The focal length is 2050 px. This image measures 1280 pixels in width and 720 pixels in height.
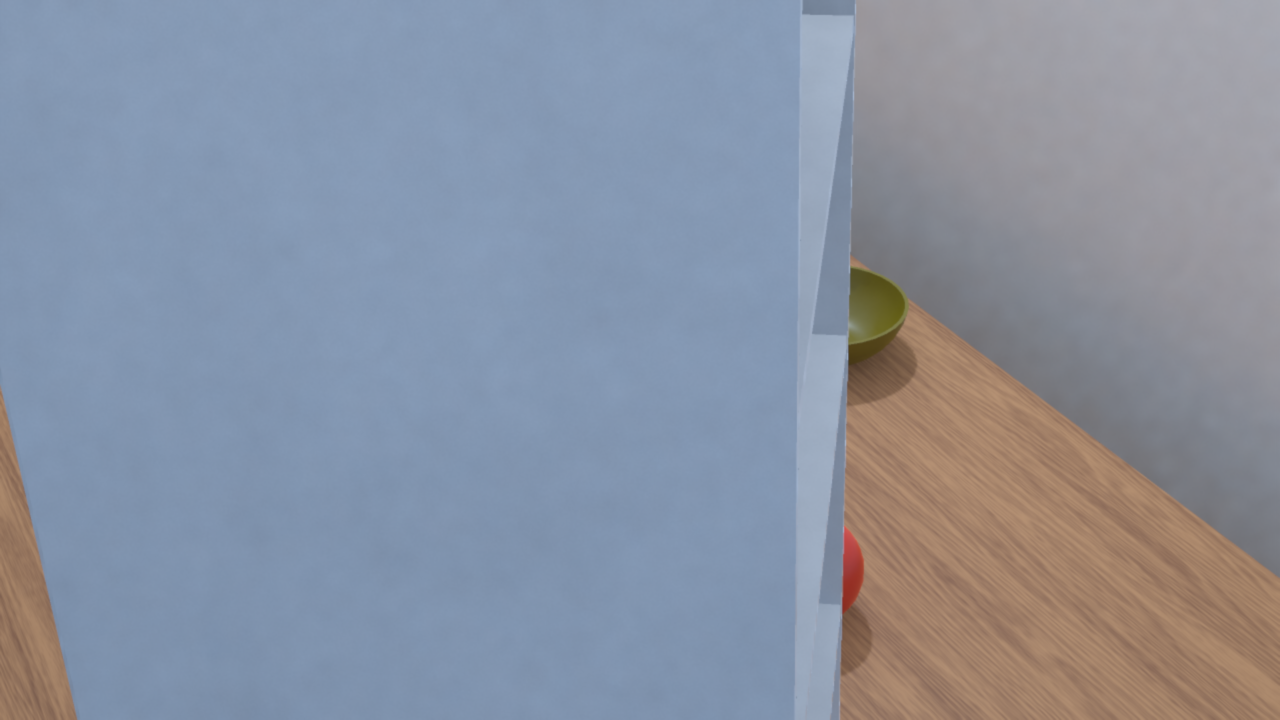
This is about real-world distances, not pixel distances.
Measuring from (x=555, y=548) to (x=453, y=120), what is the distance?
0.15 metres

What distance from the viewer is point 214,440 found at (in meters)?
0.67

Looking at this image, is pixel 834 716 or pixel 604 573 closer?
pixel 604 573

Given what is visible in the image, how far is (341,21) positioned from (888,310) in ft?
3.71

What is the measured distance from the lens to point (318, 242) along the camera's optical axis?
623 millimetres

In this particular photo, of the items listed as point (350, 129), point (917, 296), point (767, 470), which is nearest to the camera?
point (350, 129)

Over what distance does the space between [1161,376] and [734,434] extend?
1.08 meters

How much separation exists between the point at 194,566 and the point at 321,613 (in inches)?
1.81

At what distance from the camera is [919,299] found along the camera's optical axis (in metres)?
1.96

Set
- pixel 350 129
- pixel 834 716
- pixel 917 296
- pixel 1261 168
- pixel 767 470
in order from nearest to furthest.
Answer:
pixel 350 129
pixel 767 470
pixel 834 716
pixel 1261 168
pixel 917 296

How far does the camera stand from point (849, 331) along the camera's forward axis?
1.69 metres

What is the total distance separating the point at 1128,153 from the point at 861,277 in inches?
9.36

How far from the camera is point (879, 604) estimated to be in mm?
1383

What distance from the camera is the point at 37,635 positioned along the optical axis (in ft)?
4.54

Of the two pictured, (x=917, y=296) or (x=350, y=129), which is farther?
(x=917, y=296)

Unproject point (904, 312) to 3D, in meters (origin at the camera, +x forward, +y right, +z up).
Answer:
(1.633, 0.211, 0.038)

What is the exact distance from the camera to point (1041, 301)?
69.84 inches

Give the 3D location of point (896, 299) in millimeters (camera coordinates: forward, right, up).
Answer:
(1667, 209, 49)

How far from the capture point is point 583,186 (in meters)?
0.60

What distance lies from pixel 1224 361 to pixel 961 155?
1.152 feet

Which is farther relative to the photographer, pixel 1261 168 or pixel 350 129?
pixel 1261 168

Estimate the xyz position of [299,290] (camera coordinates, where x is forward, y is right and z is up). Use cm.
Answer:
(63.3, -10.5, 2.1)

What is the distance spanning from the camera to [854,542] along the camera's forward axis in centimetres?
134.8
